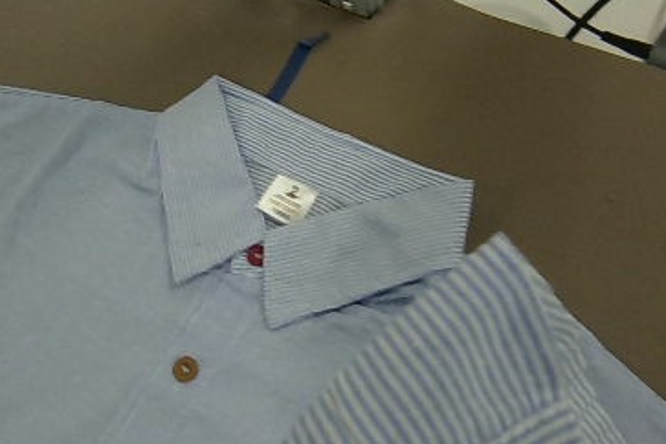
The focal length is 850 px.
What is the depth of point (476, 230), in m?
0.43
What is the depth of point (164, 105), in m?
0.51
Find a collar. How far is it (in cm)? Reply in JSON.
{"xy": [384, 226], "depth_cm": 42.9}
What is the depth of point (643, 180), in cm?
41.5
